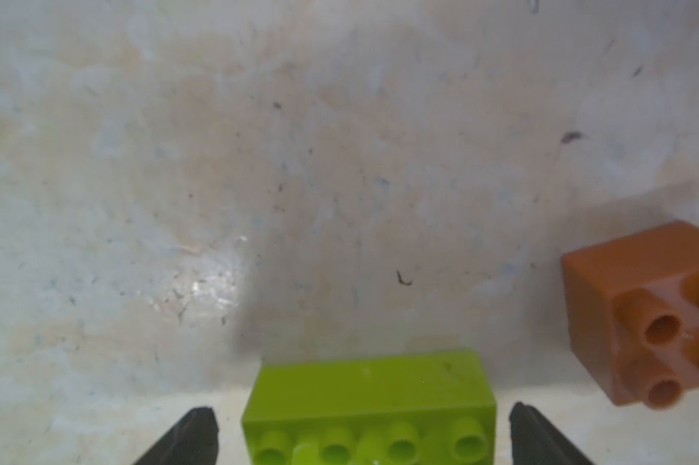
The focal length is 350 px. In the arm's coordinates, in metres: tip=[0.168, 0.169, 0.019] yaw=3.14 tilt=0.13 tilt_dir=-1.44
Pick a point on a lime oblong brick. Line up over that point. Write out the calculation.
Lime oblong brick: pixel (369, 424)
Where the gripper would land: (367, 415)
Gap right in the picture ≈ 0.001 m
Gap up in the picture ≈ 0.005 m (as if seen from straight overhead; perspective puts the point's pixel below the landing spot)
Picture right, in the arm's axes = (cos(yaw), sin(yaw)) = (cos(3.14), sin(3.14)) = (-1.000, 0.002)
Picture up, in the arm's axes = (-sin(yaw), cos(yaw)) = (-0.002, -1.000)
Move = gap right × picture right + gap up × picture up = 0.001 × (-1.000, 0.002) + 0.005 × (-0.002, -1.000) = (-0.001, -0.005) m
Goal = tip + move = (0.168, 0.169) + (-0.001, -0.005) = (0.167, 0.164) m
Distance to move = √((-0.001)² + (-0.005)²) = 0.005 m
Lined up before moving (within 0.02 m)? 0.005 < 0.02, so yes
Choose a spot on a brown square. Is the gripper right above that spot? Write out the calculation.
Brown square: pixel (657, 304)
Where the gripper would land: (367, 415)
Gap right in the picture ≈ 0.062 m
Gap up in the picture ≈ 0.037 m
Picture right, in the arm's axes = (cos(yaw), sin(yaw)) = (cos(3.14), sin(3.14)) = (-1.000, 0.002)
Picture up, in the arm's axes = (-sin(yaw), cos(yaw)) = (-0.002, -1.000)
Move = gap right × picture right + gap up × picture up = 0.062 × (-1.000, 0.002) + 0.037 × (-0.002, -1.000) = (-0.062, -0.037) m
Goal = tip + move = (0.168, 0.169) + (-0.062, -0.037) = (0.106, 0.132) m
Distance to move = √((-0.062)² + (-0.037)²) = 0.072 m
Lined up (within 0.02 m)? 0.072 ≥ 0.02, so no
